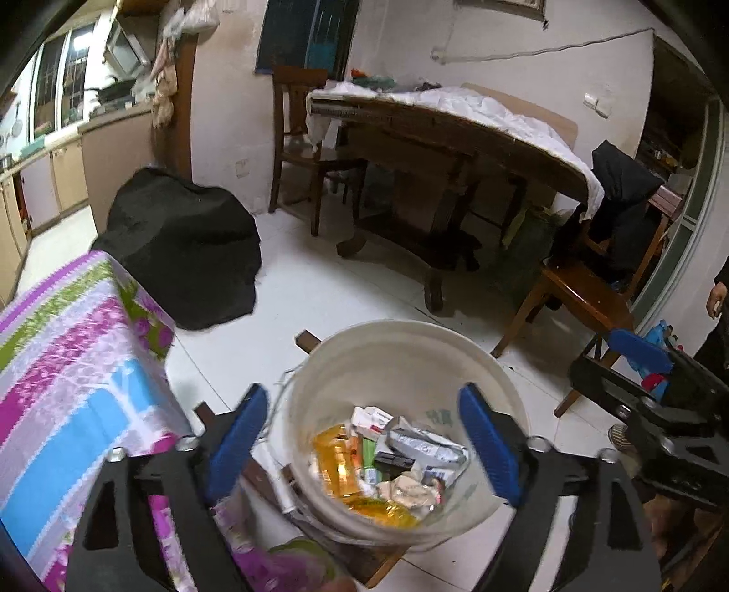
quick check: the spot at pixel (156, 368) or the white bucket located at (410, 346) closer to cam?
Answer: The white bucket located at (410, 346)
quick check: the spot at pixel (232, 274) or the spot at pixel (331, 502) closer to cam?
Answer: The spot at pixel (331, 502)
quick check: the spot at pixel (423, 364) or the spot at pixel (187, 350) closer to cam?
Answer: The spot at pixel (423, 364)
